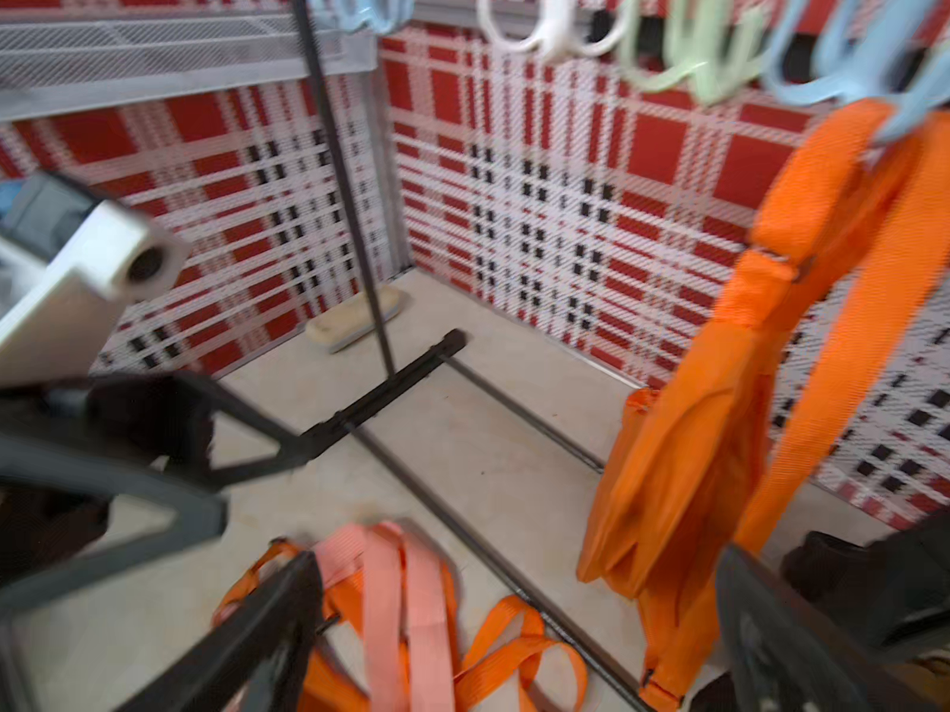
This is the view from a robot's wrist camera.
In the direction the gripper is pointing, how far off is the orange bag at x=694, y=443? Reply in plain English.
For the fingertips to be even with the orange bag at x=694, y=443, the arm must advance 127 mm.

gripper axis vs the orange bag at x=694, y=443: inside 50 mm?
No.

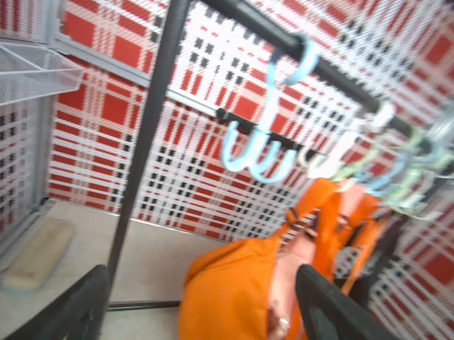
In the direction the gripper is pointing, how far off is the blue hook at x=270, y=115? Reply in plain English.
For the fingertips to be even with the blue hook at x=270, y=115, the arm must advance 122 mm.

